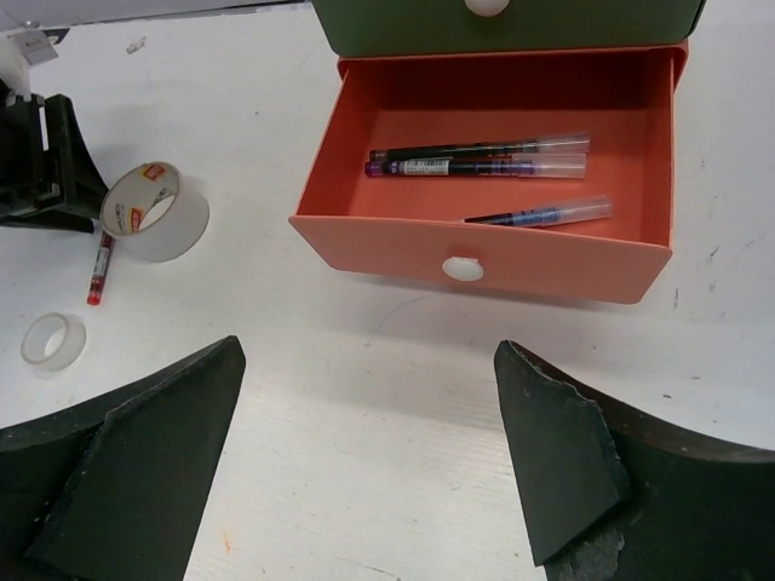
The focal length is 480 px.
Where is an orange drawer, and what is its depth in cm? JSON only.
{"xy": [484, 259], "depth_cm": 24.5}
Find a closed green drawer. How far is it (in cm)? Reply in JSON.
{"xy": [509, 24], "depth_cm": 23.2}
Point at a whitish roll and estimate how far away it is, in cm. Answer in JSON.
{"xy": [55, 340], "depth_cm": 43.8}
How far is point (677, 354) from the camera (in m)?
0.305
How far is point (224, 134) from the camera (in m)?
0.504
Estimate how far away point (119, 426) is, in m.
0.082
